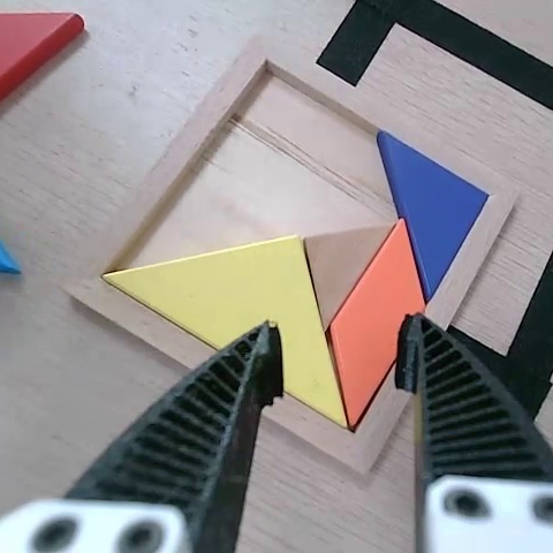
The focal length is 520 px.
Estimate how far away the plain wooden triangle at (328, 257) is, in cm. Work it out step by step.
Physical size: about 2.3 cm
Opposite edges: (304, 242), (358, 277)
Apparent size = sqrt((358 - 304)^2 + (277 - 242)^2) = 64 px
Distance from the camera = focal length * physical size / apparent size = 520 * 2.3 / 64 = 18.7 cm
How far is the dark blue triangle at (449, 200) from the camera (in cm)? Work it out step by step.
Physical size: about 3.3 cm
Opposite edges: (401, 216), (480, 191)
Apparent size = sqrt((480 - 401)^2 + (216 - 191)^2) = 83 px
Distance from the camera = focal length * physical size / apparent size = 520 * 3.3 / 83 = 20.7 cm
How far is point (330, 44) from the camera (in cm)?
21.6
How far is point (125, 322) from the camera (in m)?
0.178
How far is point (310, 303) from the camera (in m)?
0.183
